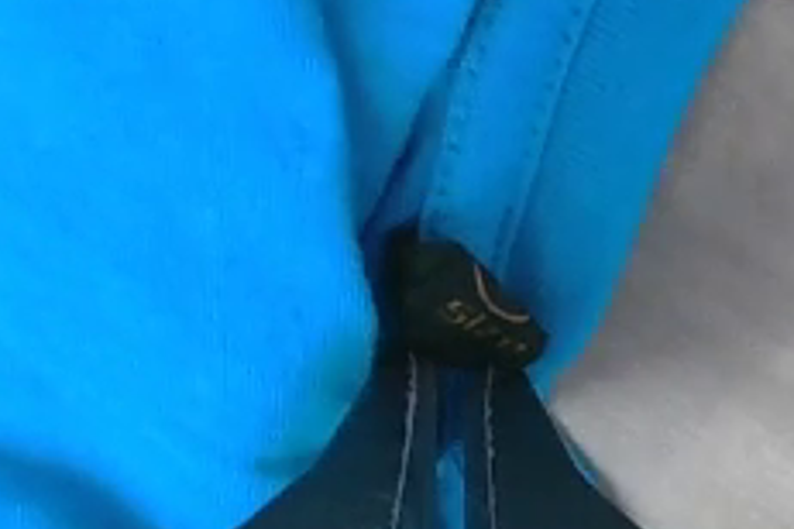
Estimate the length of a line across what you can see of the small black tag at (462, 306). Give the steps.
Physical span ≈ 1.6 cm
Edge pixels: (388, 288), (538, 326)
Span in the image = sqrt((538 - 388)^2 + (326 - 288)^2) = 155 px
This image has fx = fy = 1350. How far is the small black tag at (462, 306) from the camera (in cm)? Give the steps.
Depth = focal length * physical span / span in the image = 1350 * 1.6 / 155 = 13.9 cm
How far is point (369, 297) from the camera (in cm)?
14.4
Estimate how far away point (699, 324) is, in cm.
14.9
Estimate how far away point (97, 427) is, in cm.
15.2
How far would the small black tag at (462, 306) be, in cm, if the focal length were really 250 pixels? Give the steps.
Depth = focal length * physical span / span in the image = 250 * 1.6 / 155 = 2.6 cm
